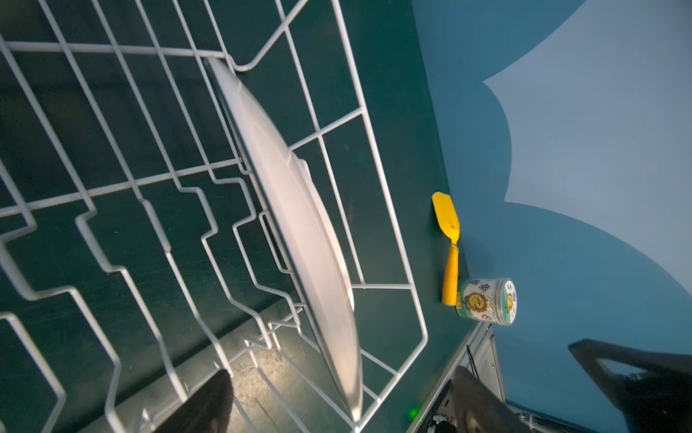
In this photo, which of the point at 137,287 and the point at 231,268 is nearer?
the point at 137,287

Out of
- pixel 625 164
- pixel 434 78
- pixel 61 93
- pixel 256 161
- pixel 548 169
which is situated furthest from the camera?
pixel 434 78

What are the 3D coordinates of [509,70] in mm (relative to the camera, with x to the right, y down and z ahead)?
(289, -274, 414)

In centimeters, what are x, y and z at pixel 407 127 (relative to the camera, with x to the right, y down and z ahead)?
(11.5, -18.2, 41.4)

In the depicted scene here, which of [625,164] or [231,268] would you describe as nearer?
[231,268]

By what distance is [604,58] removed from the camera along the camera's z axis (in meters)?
0.343

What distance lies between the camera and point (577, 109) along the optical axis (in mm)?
378

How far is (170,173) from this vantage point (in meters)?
0.189

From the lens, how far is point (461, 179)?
533mm

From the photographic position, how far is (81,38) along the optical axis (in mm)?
161

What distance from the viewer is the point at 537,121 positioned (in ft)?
1.365

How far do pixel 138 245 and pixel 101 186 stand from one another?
0.043 metres

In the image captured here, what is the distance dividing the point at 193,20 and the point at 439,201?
1.380 feet

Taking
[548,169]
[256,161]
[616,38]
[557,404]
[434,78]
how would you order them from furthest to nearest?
[557,404], [434,78], [548,169], [616,38], [256,161]

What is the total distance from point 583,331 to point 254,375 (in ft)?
2.058

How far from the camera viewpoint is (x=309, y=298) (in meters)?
0.078

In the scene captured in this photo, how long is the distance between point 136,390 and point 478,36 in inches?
25.05

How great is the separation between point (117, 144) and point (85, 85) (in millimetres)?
36

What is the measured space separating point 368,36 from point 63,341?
17.76 inches

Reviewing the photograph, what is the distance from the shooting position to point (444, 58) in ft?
1.532

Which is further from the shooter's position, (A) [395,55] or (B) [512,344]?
(B) [512,344]

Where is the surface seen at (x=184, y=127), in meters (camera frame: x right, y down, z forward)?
(-0.127, -0.086, 0.195)

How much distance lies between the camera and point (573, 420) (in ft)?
1.869
